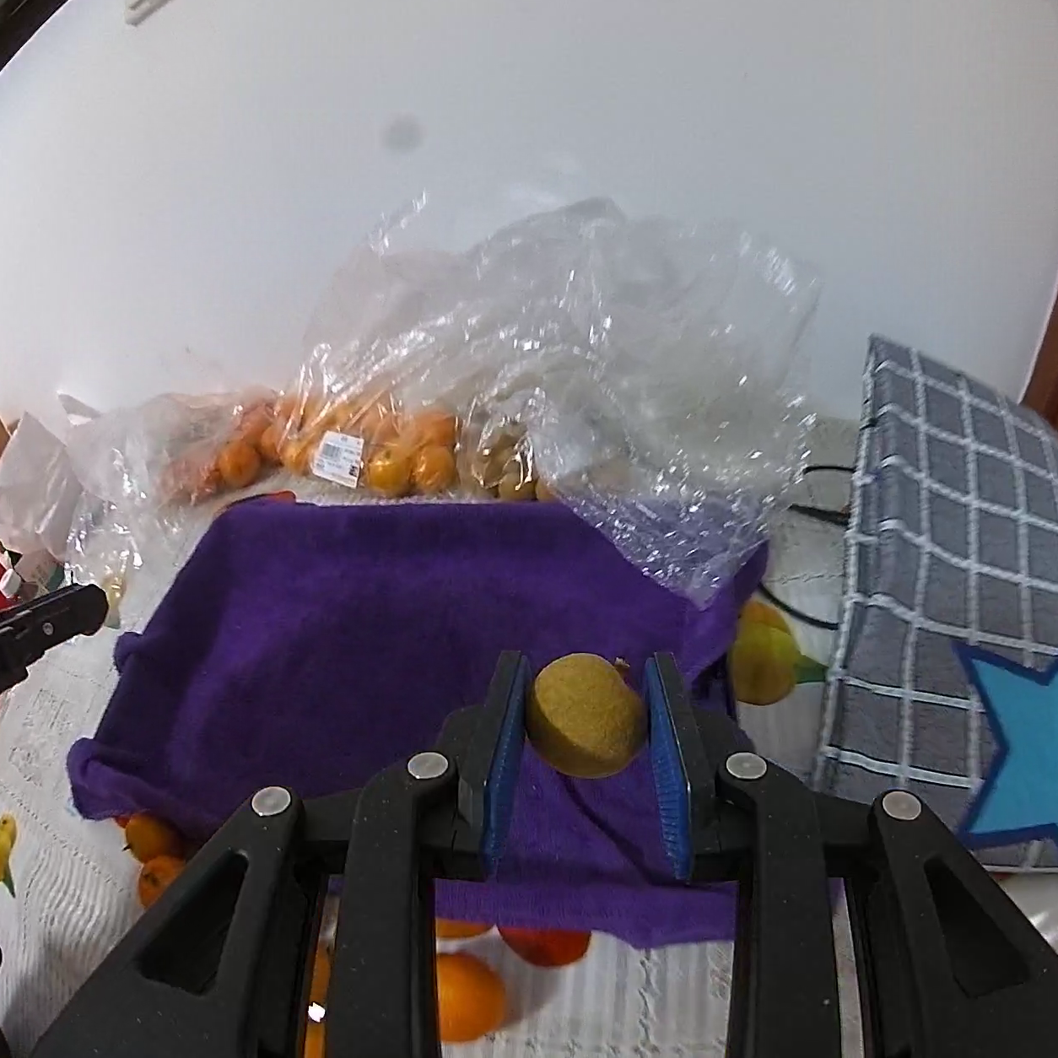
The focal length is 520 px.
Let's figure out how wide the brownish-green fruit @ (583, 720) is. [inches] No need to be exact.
1 inch
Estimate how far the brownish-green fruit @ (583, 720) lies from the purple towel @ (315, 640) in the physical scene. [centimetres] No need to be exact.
23 centimetres
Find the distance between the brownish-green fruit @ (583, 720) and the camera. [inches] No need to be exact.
4 inches
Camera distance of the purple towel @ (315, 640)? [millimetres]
266 millimetres
